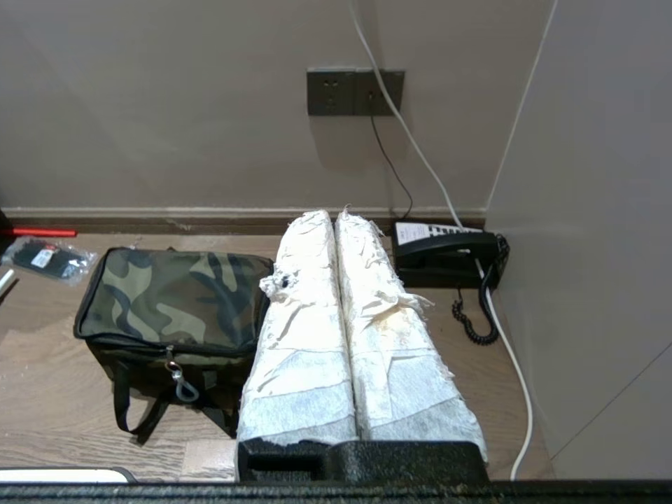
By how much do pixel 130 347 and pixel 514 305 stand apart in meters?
0.69

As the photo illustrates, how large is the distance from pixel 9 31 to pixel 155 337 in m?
0.59

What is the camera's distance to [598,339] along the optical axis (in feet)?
2.05

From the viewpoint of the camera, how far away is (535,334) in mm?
806

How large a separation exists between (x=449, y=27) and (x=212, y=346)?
2.112ft

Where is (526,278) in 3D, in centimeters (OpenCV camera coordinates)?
(33.8, 4.7, 83.8)

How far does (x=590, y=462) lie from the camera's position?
25.33 inches

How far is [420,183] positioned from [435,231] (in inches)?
4.52

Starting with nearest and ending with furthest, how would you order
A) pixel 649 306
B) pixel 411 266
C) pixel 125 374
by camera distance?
1. pixel 649 306
2. pixel 125 374
3. pixel 411 266

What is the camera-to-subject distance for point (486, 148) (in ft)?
3.06

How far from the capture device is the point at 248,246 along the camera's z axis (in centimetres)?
104.7

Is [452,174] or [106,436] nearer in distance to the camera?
[106,436]

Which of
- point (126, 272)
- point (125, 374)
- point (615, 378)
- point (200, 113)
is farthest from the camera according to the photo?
point (200, 113)

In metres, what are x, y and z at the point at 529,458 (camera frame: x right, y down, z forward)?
(0.308, 0.331, 0.747)

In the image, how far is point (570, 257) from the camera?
27.36 inches

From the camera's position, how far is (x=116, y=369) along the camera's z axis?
2.467 feet

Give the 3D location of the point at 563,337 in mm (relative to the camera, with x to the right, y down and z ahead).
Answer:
(342, 130, 713)

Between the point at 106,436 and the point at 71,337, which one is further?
the point at 71,337

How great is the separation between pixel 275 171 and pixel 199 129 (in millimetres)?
179

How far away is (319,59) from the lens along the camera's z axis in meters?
0.79

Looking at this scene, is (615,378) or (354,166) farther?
(354,166)

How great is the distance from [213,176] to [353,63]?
381 millimetres

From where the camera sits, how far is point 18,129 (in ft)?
2.84
